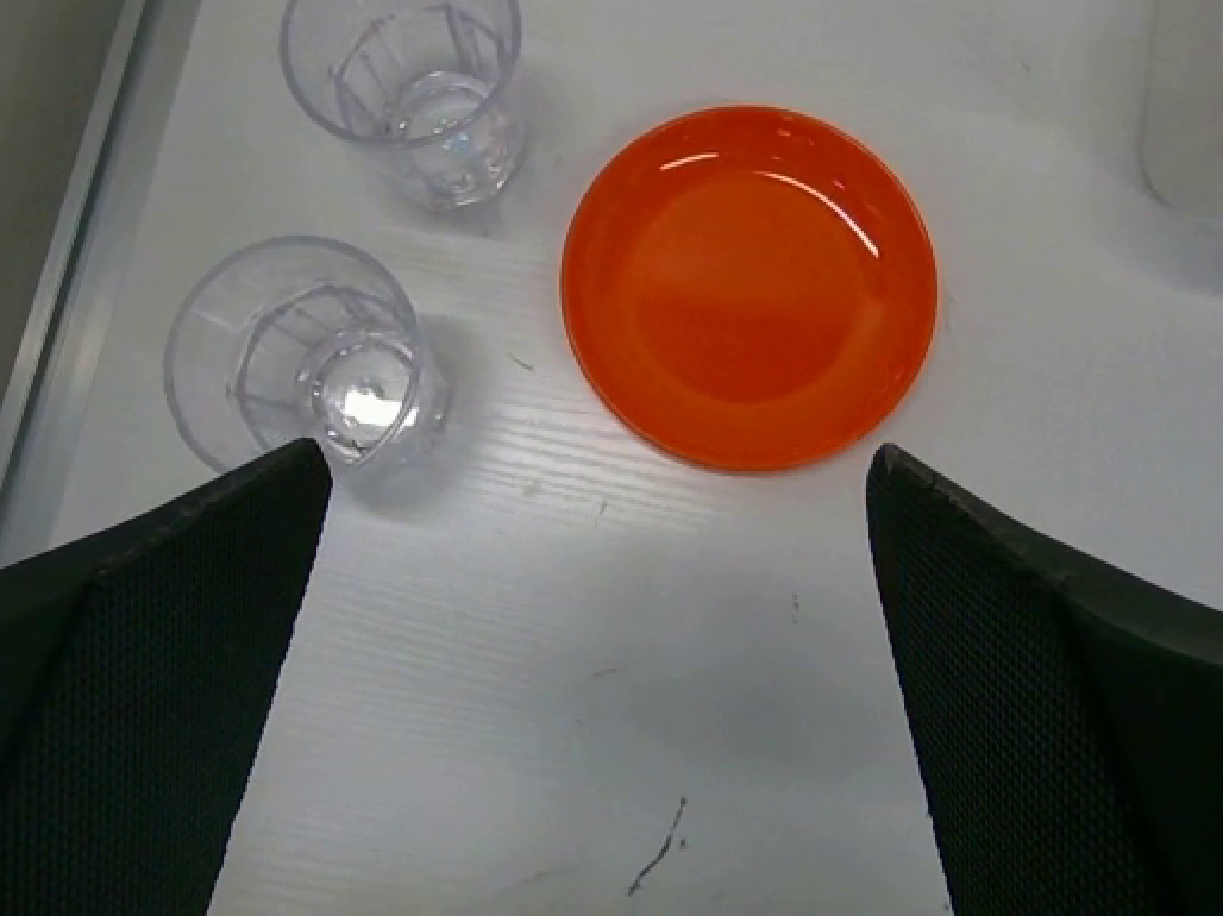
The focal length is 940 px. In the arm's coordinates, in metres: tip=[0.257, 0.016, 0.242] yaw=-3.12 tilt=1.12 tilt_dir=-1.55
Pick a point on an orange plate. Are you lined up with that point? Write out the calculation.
Orange plate: pixel (745, 286)
Where the gripper would land if lowered straight down: (612, 529)
Offset right in the image ≈ 0.054 m
Offset up in the image ≈ 0.099 m
Image right, in the arm's axes = (cos(yaw), sin(yaw)) = (cos(-3.12), sin(-3.12)) = (-1.000, -0.022)
Image up, in the arm's axes = (-sin(yaw), cos(yaw)) = (0.022, -1.000)
Move = offset right × image right + offset up × image up = 0.054 × (-1.000, -0.022) + 0.099 × (0.022, -1.000) = (-0.052, -0.100) m
Target = tip + move = (0.257, 0.016) + (-0.052, -0.100) = (0.205, -0.084) m
Distance to move = √((-0.052)² + (-0.100)²) = 0.113 m
Lined up (within 0.02 m)? 0.113 ≥ 0.02, so no
